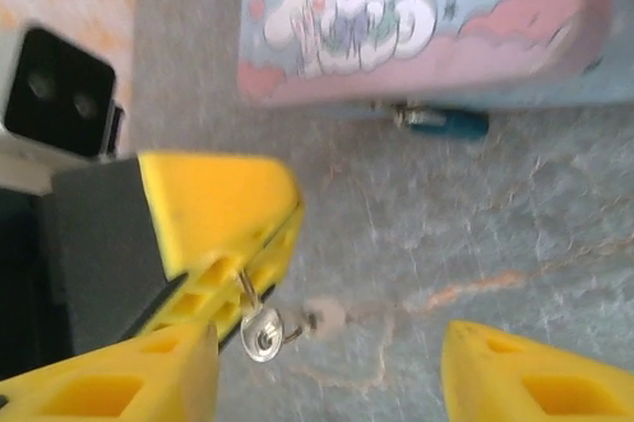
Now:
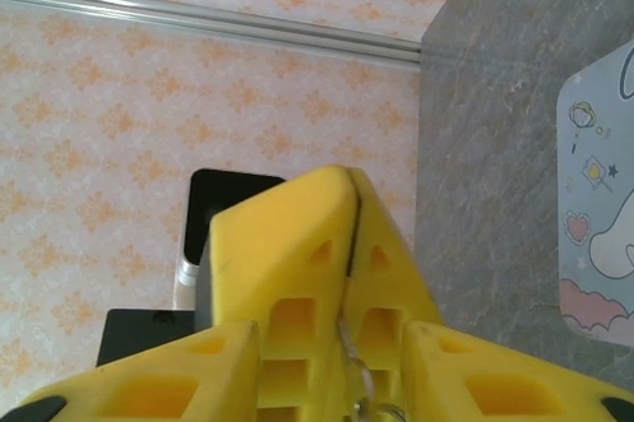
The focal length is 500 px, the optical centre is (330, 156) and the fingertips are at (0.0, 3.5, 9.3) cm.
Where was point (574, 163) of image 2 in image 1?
out of view
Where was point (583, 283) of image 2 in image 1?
[257, 60]
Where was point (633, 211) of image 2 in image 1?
out of view
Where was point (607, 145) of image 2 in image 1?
out of view
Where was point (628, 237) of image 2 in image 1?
[292, 7]
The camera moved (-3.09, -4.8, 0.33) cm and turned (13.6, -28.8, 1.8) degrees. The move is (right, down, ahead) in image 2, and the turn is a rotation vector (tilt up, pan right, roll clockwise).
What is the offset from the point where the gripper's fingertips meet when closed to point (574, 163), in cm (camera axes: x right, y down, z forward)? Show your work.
Match in image 1: out of view, so can't triangulate
Depth ≈ 24.7 cm
Right of the camera ≈ 12.2 cm
Down from the camera ≈ 0.4 cm
From the fingertips = (right, down, depth) − fingertips = (12.2, 0.4, 24.7) − (0.0, 3.5, 9.3) = (12.2, -3.1, 15.4) cm
Would closing now pinch that exact spot? no
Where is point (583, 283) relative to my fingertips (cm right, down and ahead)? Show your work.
Match in image 1: (257, 60)
Lens distortion: small
Without the rotation = (257, 60) rotated by (-13.6, 28.8, -1.8) degrees = (516, 179)
Disparity in y = 179 − 283 = -104 px
Pixels from centre = 179 − 156 = 23 px
Depth = (focal length × move down − pixels from centre × move ahead) ÷ disparity = (500 × (-4.8) − 23 × 0.33) ÷ (-104) = (-2400 − 7.59) ÷ (-104) = -2407.59 ÷ (-104) = 23.1 cm
Right of the camera ≈ 11.8 cm
Down from the camera ≈ 6.0 cm
From the fingertips = (right, down, depth) − fingertips = (11.8, 6.0, 23.1) − (0.0, 3.5, 9.3) = (11.8, 2.5, 13.8) cm
Would closing now pinch that exact spot? no
